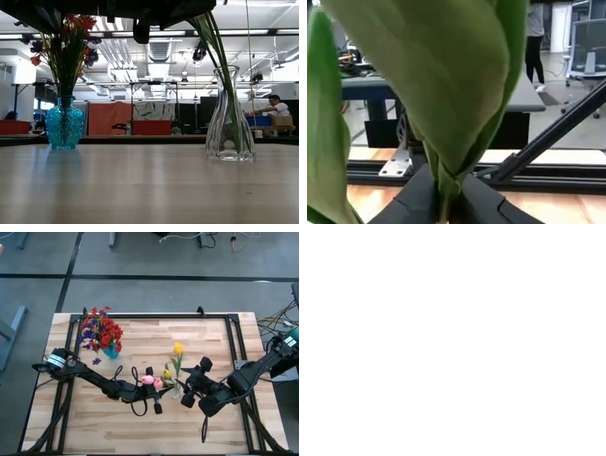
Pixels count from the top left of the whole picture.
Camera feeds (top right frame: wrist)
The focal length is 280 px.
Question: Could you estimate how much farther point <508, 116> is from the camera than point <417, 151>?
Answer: Along the optical axis, point <508, 116> is offset behind point <417, 151> by 11.7 in.

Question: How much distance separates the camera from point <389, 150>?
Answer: From where the picture was taken, point <389, 150> is about 26.1 in away.

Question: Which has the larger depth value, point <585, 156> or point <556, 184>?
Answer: From the camera's viewpoint, the farther of point <585, 156> and point <556, 184> is point <585, 156>.

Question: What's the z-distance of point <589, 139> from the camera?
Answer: The depth of point <589, 139> is 110.2 in.

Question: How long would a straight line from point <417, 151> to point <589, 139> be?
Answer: The estimated distance from point <589, 139> to point <417, 151> is 104.6 in.

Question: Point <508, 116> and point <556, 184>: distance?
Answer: The estimated distance from point <556, 184> to point <508, 116> is 13.0 in.

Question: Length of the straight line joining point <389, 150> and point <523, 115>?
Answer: Measured in 3D, the distance from point <389, 150> to point <523, 115> is 14.8 in.

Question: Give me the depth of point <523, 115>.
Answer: Point <523, 115> has a depth from the camera of 31.3 in.

